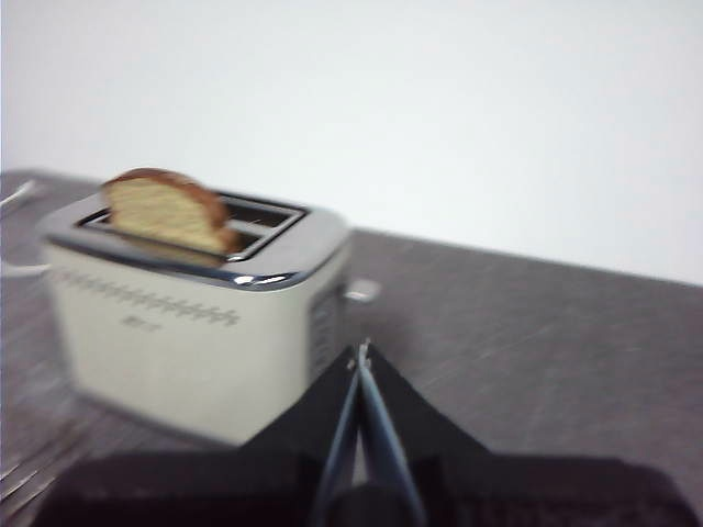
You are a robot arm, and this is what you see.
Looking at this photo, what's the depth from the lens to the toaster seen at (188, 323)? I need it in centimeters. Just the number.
37.5
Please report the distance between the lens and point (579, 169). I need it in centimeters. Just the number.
72.1
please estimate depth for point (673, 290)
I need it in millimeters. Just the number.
721
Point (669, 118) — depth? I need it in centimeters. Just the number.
65.7
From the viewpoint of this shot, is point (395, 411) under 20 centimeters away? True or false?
true
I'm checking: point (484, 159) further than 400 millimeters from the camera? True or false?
true
